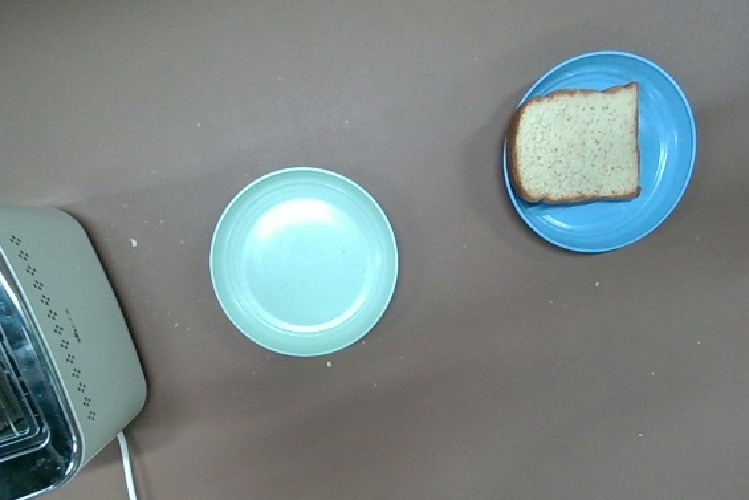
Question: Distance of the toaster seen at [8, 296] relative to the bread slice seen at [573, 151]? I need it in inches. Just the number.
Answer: 21

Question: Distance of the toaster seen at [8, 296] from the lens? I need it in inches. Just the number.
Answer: 15

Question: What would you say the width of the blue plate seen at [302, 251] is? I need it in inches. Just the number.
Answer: 8

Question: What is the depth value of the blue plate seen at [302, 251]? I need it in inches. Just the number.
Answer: 22

